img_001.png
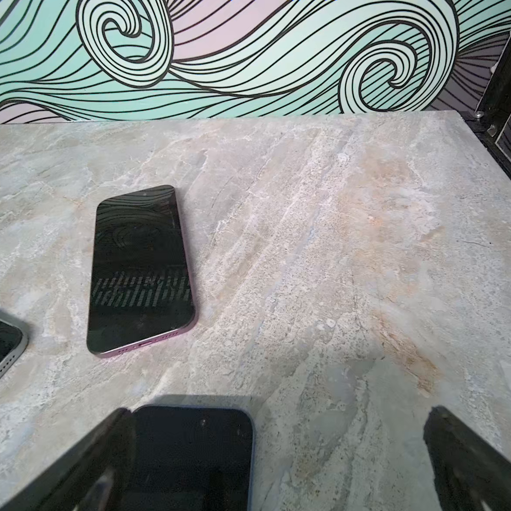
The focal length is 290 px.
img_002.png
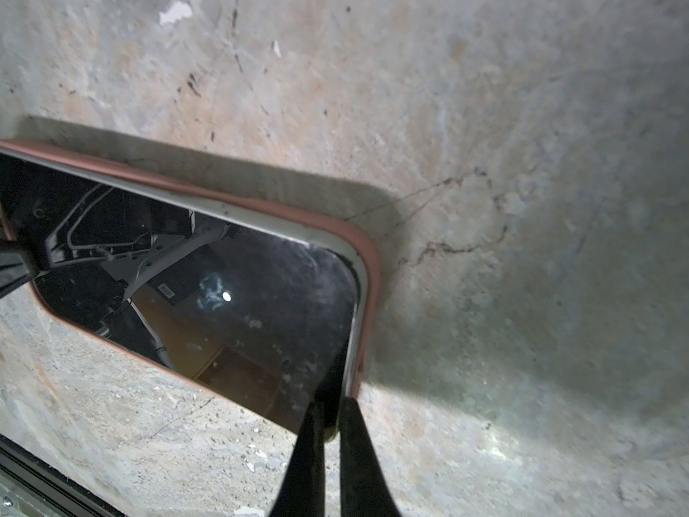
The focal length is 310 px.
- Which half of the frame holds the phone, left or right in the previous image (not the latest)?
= left
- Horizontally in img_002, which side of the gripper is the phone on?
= left
